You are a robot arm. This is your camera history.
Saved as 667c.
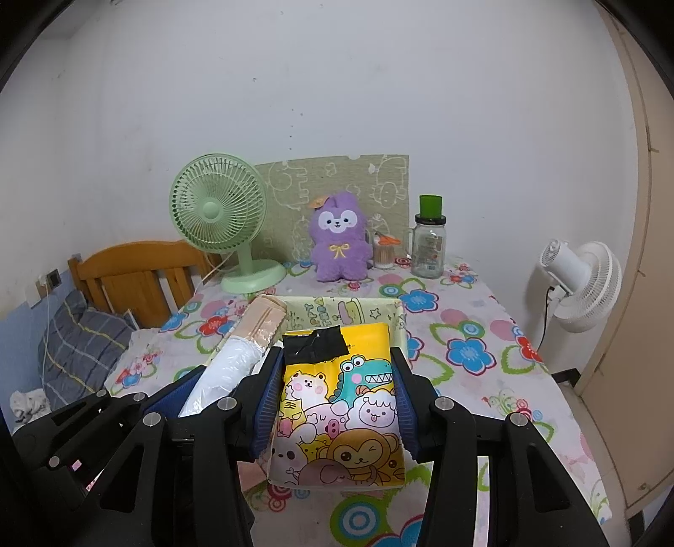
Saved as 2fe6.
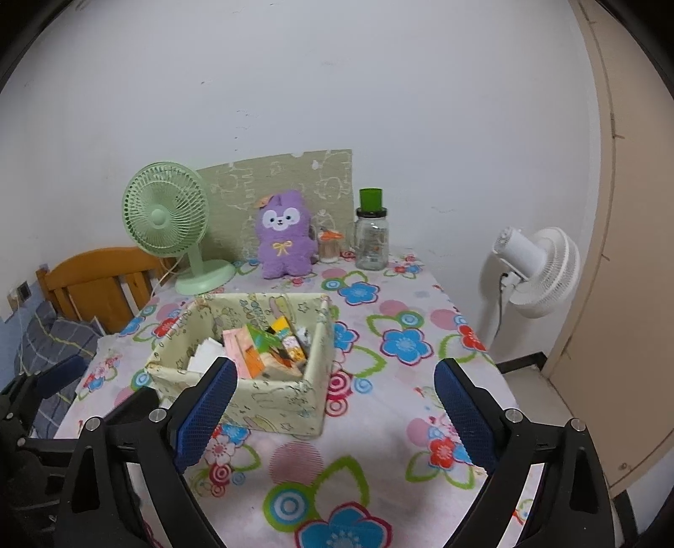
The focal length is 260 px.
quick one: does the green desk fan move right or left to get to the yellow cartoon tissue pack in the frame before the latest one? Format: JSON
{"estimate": "right"}

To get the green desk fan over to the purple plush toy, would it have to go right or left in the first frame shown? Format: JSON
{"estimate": "right"}

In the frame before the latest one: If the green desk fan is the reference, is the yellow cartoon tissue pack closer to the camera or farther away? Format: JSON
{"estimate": "closer"}

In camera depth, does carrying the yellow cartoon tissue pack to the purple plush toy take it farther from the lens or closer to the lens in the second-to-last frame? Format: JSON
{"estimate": "farther"}

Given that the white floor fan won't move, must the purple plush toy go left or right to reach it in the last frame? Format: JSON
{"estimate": "right"}

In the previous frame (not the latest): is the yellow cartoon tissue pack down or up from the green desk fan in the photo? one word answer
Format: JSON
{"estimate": "down"}

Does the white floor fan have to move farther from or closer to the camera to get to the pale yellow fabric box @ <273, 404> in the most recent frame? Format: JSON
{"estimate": "closer"}

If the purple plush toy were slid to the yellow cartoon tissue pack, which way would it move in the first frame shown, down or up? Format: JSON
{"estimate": "down"}

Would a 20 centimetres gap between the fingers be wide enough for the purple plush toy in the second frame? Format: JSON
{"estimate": true}

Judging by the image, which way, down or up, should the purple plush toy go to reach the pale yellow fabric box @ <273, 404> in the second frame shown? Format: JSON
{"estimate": "down"}

